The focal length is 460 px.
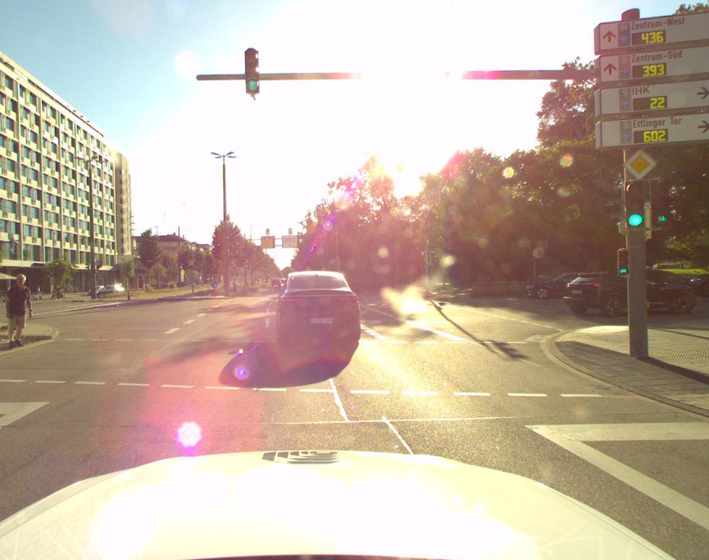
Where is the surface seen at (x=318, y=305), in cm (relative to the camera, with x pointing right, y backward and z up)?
(-82, -963, -53)

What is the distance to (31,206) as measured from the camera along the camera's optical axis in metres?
61.6

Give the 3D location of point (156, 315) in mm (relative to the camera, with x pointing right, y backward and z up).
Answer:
(-8561, -18784, -1500)

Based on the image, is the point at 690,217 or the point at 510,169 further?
the point at 690,217

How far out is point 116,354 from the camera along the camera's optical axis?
8993mm

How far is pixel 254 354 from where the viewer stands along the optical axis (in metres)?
9.23

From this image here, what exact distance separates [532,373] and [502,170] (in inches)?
1304

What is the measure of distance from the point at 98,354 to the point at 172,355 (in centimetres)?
159

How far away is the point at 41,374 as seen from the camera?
7099 millimetres

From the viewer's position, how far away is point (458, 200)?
195 feet

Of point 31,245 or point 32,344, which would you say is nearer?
point 32,344

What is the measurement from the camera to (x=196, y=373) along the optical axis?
7406mm

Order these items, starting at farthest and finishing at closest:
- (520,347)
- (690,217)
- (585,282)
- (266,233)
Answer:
(266,233) > (690,217) > (585,282) > (520,347)

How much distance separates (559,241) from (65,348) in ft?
113

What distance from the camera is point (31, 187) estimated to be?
2422 inches

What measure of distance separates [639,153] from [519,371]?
447 centimetres

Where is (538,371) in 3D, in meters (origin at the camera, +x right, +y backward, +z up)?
(2.91, -7.94, -1.47)

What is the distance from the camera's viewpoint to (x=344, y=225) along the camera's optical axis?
56.6 metres

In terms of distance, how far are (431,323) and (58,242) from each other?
244ft

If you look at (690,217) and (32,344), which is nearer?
(32,344)

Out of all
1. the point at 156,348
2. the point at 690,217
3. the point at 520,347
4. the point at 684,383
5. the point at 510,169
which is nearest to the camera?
the point at 684,383

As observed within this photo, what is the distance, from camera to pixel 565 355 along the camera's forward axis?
937cm

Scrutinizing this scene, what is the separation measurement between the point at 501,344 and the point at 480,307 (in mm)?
11053
